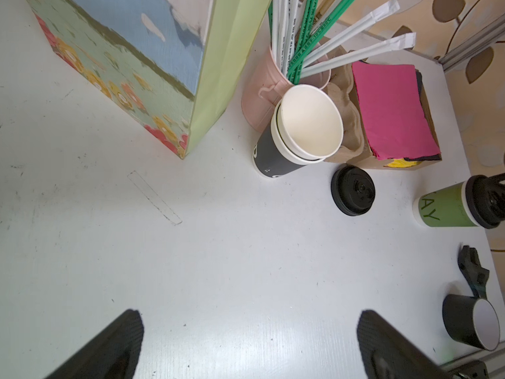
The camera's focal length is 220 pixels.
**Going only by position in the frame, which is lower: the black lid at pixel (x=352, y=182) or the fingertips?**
the fingertips

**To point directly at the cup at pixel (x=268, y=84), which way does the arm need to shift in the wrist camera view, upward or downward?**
up

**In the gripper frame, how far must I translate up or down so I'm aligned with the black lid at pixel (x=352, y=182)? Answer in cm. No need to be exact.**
down by 7

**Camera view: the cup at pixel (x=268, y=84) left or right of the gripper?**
right

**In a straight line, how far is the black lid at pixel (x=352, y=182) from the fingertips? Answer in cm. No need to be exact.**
36

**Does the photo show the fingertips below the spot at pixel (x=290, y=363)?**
no

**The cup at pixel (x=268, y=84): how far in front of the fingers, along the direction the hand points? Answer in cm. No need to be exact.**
27

